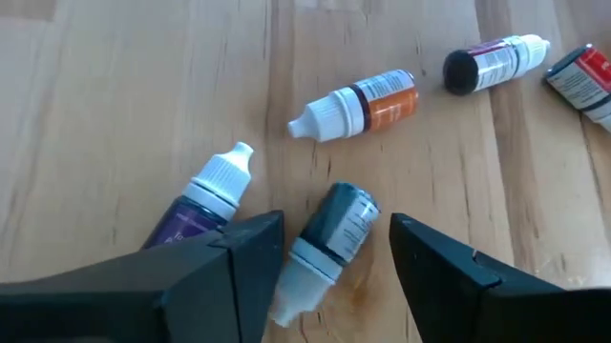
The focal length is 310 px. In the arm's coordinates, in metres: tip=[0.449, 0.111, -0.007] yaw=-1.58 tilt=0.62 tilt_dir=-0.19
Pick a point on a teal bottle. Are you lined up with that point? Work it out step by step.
Teal bottle: at (333, 233)
Spot straight below the gripper: (341, 224)
Gap right in the image ≈ -0.005 m
Gap up in the image ≈ -0.004 m
Image right, in the arm's axes = (cos(yaw), sin(yaw)) = (cos(-1.58), sin(-1.58)) = (-0.009, -1.000)
Image up, in the arm's axes = (-sin(yaw), cos(yaw)) = (1.000, -0.009)
Move = gap right × image right + gap up × image up = -0.005 × (-0.009, -1.000) + (-0.004) × (1.000, -0.009) = (-0.004, 0.005) m
Target = tip + move = (0.449, 0.111) + (-0.004, 0.005) = (0.445, 0.116) m
Length of the move = √((-0.004)² + 0.005²) = 0.006 m
Lined up (within 0.02 m)? 0.006 < 0.02, so yes
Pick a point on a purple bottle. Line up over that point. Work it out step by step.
Purple bottle: at (196, 206)
Spot straight below the gripper: (341, 224)
Gap right in the image ≈ -0.045 m
Gap up in the image ≈ 0.003 m
Image right, in the arm's axes = (cos(yaw), sin(yaw)) = (cos(-1.58), sin(-1.58)) = (-0.009, -1.000)
Image up, in the arm's axes = (-sin(yaw), cos(yaw)) = (1.000, -0.009)
Move = gap right × image right + gap up × image up = -0.045 × (-0.009, -1.000) + 0.003 × (1.000, -0.009) = (0.003, 0.045) m
Target = tip + move = (0.449, 0.111) + (0.003, 0.045) = (0.452, 0.156) m
Length of the move = √(0.003² + 0.045²) = 0.045 m
Already lined up (within 0.02 m)? 0.045 ≥ 0.02, so no
